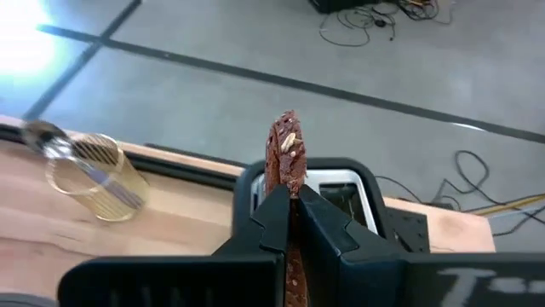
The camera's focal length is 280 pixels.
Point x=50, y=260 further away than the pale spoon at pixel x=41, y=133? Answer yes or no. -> Yes
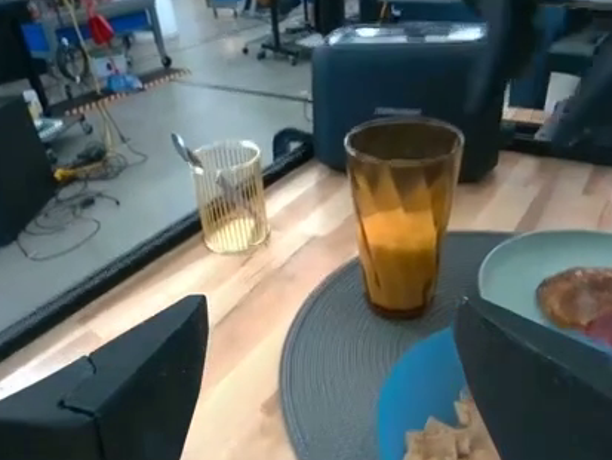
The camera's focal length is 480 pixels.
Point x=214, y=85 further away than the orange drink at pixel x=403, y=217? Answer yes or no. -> Yes
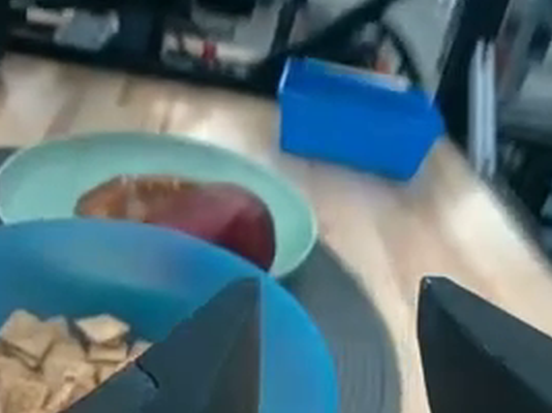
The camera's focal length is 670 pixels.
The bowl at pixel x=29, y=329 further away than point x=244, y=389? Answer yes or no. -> Yes
